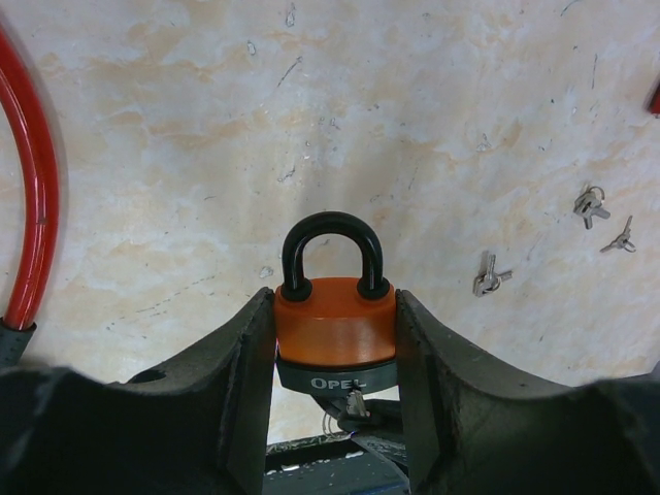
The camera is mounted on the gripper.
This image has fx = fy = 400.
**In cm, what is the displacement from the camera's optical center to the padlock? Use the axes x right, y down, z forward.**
(0.0, 2.3, 12.8)

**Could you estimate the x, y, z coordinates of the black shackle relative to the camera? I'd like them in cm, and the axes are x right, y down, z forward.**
(-0.3, -0.8, 12.2)

